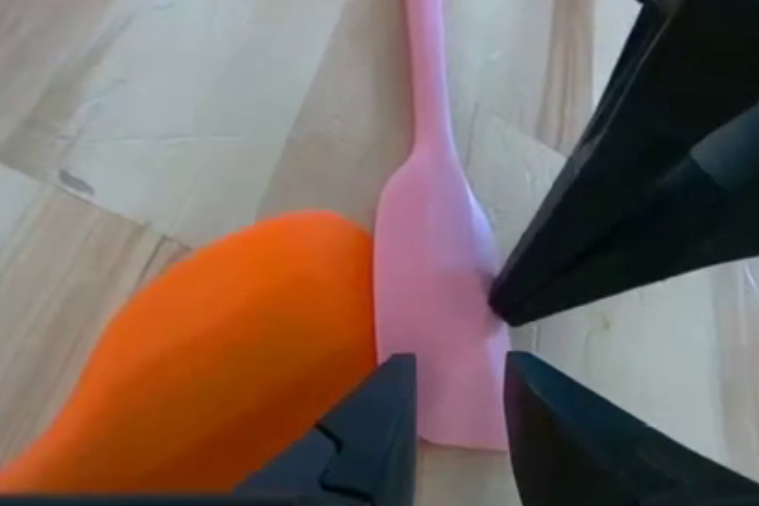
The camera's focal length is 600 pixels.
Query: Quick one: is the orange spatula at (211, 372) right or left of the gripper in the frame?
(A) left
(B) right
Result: A
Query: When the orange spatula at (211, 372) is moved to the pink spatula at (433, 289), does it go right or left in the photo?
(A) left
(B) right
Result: B
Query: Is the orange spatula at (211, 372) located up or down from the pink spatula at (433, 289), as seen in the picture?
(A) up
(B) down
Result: B
